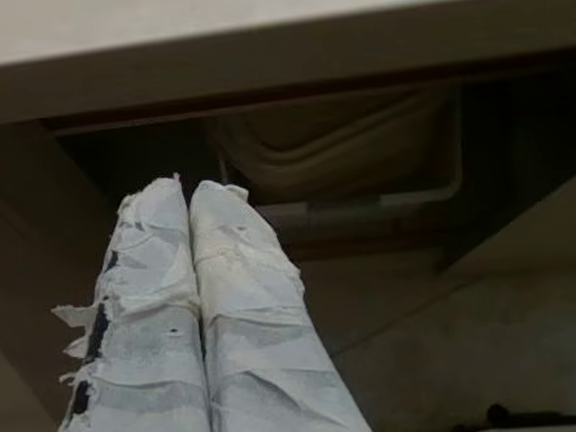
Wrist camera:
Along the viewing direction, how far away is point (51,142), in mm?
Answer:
745 mm
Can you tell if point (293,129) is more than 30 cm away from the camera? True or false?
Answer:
true
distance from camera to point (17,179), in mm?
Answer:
601 mm
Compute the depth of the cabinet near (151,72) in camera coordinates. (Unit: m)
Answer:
0.349 m
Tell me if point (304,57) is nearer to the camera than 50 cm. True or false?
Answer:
true
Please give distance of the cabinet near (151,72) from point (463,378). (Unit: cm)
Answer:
93.4 cm
